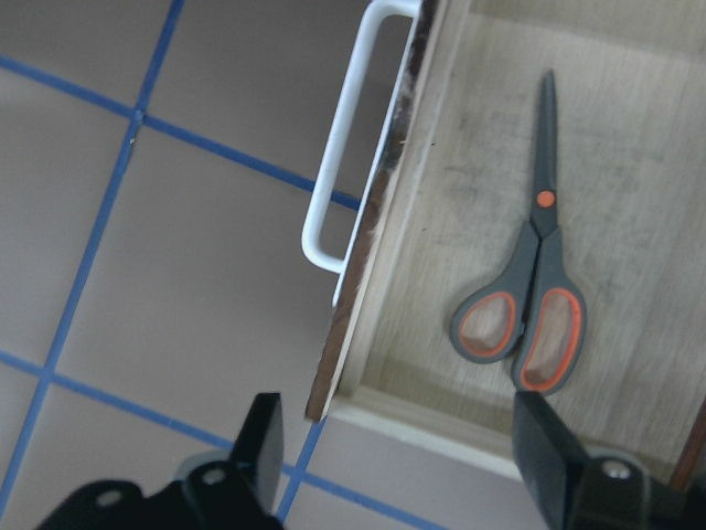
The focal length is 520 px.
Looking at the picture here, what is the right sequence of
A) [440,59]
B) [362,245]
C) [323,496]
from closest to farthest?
[362,245] < [440,59] < [323,496]

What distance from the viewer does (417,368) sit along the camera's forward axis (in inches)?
13.25

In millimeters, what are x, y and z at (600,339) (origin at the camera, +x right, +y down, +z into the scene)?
(148, 47, 321)

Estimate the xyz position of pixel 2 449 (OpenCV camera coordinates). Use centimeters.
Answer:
(-31.2, 16.1, 44.4)

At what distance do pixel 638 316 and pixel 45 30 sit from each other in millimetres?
493

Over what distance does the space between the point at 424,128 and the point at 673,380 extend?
21.9 centimetres

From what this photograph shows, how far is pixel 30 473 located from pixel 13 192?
242 millimetres

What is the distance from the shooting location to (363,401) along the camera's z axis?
13.01 inches

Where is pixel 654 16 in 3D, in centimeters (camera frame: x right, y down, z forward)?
(17.5, -14.9, 30.7)

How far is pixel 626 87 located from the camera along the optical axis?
0.311m

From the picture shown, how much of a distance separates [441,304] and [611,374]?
114 millimetres

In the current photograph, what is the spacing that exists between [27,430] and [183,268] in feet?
0.650

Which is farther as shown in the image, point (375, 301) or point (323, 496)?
point (323, 496)

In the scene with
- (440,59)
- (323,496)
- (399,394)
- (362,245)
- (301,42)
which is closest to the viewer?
(362,245)

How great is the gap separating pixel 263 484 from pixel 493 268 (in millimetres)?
238

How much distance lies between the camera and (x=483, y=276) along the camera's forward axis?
12.83 inches

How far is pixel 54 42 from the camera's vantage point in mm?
418

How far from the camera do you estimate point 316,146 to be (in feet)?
1.379

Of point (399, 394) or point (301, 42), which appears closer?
point (399, 394)

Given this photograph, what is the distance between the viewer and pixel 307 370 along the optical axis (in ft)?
1.423

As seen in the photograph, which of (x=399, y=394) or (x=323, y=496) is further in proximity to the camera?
(x=323, y=496)

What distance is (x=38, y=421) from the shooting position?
44.2 cm

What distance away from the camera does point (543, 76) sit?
1.034 ft
